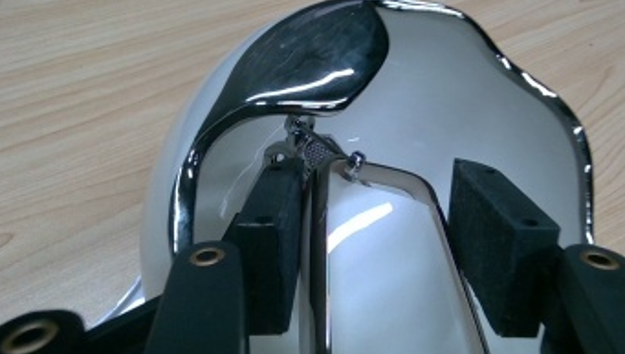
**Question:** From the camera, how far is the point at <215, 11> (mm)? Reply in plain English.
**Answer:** The camera sees the point at <215, 11> at a depth of 268 mm.

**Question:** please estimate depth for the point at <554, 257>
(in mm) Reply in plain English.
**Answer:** From the viewpoint of this photo, the point at <554, 257> is 70 mm away.

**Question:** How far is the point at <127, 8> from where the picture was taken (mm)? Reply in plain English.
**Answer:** Judging by eye, the point at <127, 8> is 265 mm from the camera.

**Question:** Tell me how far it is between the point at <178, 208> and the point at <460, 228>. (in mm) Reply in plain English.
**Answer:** The point at <178, 208> and the point at <460, 228> are 64 mm apart.

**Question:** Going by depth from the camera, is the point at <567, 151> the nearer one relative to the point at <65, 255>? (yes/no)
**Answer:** yes

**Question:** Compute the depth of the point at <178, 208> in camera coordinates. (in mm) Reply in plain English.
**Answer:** From the lens, the point at <178, 208> is about 75 mm away.

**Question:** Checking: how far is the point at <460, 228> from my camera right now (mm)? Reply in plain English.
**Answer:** The distance from the camera to the point at <460, 228> is 94 mm.

